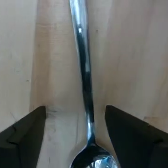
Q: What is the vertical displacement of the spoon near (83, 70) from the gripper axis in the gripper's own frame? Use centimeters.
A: up: 3.1 centimeters
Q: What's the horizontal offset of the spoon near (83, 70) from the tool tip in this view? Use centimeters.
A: right: 0.4 centimeters
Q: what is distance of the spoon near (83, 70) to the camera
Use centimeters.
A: 9.9 centimeters
